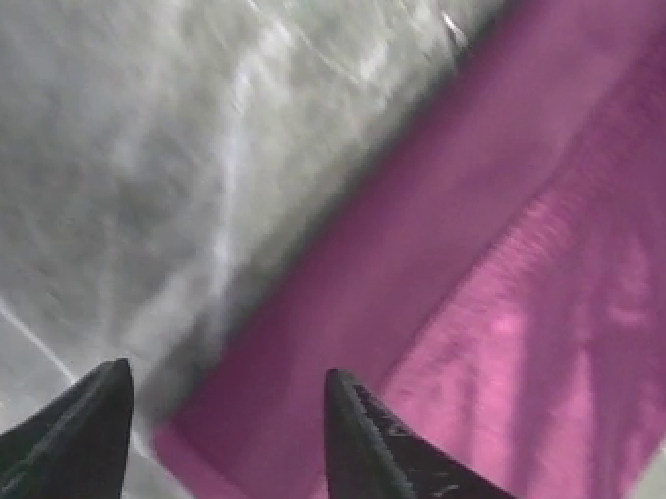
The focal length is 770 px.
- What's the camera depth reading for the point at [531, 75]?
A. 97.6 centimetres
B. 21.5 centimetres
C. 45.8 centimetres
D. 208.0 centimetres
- B
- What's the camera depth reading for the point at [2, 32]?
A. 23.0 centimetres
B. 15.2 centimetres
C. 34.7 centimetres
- B
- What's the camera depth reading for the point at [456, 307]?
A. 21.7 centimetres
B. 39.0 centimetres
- A
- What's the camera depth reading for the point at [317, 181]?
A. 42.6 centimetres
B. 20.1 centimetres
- B
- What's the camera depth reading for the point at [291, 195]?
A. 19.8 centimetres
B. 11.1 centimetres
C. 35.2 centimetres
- A
